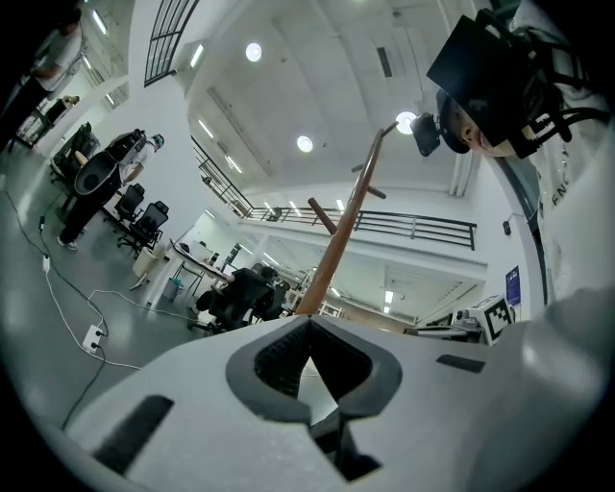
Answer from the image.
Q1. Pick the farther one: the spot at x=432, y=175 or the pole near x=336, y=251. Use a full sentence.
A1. Of the spot at x=432, y=175 and the pole near x=336, y=251, the more distant from the viewpoint is the spot at x=432, y=175.

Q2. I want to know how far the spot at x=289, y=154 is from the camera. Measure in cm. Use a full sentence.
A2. Relative to the camera, the spot at x=289, y=154 sits at a depth of 591.1 centimeters.

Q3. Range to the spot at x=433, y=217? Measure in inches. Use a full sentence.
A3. The spot at x=433, y=217 is at a depth of 110.0 inches.

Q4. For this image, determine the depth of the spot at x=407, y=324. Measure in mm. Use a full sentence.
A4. Seen from the camera, the spot at x=407, y=324 lies at a depth of 5924 millimeters.

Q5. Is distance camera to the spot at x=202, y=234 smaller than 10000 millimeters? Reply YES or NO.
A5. YES

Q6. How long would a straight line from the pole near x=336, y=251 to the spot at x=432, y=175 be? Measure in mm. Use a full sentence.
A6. The vector from the pole near x=336, y=251 to the spot at x=432, y=175 has a length of 5557 millimeters.

